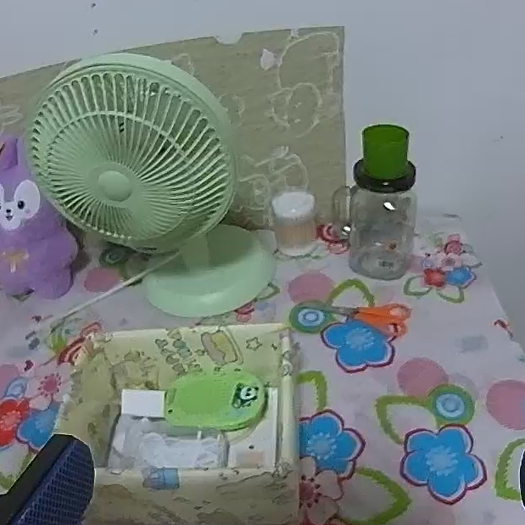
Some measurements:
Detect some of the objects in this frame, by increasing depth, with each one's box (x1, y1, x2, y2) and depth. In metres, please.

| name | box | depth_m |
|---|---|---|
| green desk fan | [26, 53, 274, 317] | 0.429 |
| green plastic case | [165, 370, 267, 431] | 0.461 |
| fabric storage basket | [55, 324, 299, 525] | 0.489 |
| glass mason jar | [333, 159, 416, 281] | 0.599 |
| orange scissors | [324, 303, 411, 338] | 0.604 |

